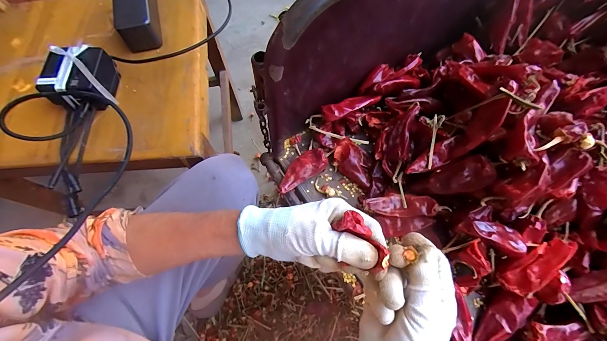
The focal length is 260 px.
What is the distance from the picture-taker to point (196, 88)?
429mm

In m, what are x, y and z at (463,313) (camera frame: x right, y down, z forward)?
(0.183, 0.163, 0.303)

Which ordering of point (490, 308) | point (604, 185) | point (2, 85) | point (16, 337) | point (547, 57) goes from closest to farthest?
point (16, 337)
point (604, 185)
point (490, 308)
point (547, 57)
point (2, 85)

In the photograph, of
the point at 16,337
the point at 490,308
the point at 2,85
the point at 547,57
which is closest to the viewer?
the point at 16,337

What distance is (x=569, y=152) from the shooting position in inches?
10.16

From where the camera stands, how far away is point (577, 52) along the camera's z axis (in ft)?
1.141

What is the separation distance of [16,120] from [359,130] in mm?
511

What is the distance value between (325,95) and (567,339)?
1.299 feet

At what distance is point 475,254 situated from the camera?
0.257 meters

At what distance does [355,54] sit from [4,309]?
16.42 inches

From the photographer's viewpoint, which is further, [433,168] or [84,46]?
[84,46]

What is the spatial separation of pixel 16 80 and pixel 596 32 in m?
0.837

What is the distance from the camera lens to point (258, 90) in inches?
11.25

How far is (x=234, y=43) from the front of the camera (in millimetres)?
995

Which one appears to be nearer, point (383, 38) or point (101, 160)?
point (383, 38)

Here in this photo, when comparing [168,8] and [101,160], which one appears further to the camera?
[168,8]

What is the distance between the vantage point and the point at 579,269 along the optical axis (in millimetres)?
289

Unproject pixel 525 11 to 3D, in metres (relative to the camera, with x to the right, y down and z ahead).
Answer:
(0.312, -0.224, 0.373)

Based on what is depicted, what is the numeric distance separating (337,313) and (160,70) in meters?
0.618

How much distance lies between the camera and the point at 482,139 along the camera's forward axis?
0.948 feet

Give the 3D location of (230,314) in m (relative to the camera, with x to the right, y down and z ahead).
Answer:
(-0.177, 0.349, 0.641)

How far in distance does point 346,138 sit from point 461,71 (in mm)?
165

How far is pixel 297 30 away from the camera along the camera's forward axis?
0.213m
